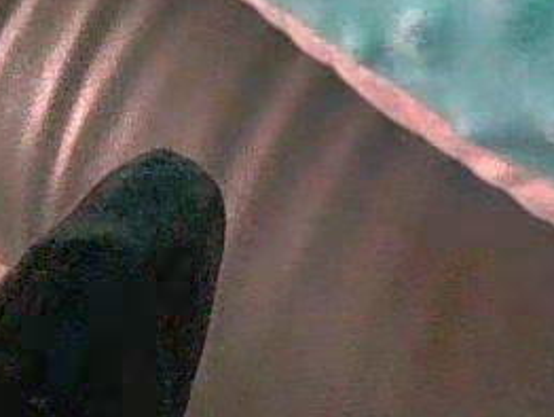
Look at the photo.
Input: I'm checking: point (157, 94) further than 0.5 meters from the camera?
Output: no
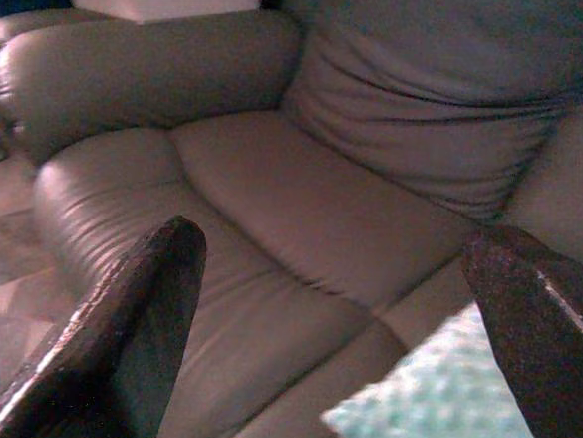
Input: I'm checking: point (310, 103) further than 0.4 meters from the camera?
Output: yes
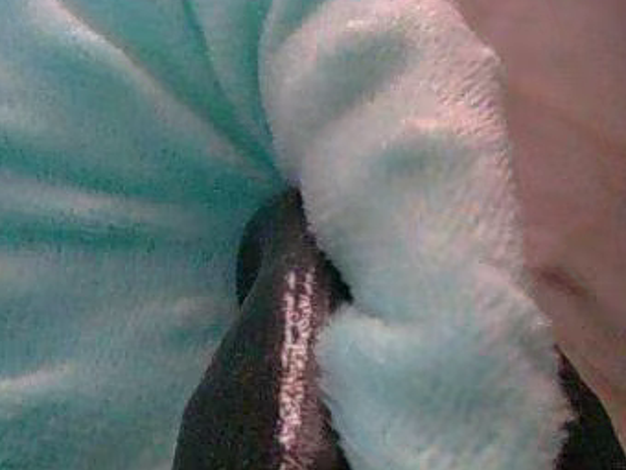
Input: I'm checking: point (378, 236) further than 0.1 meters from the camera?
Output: no
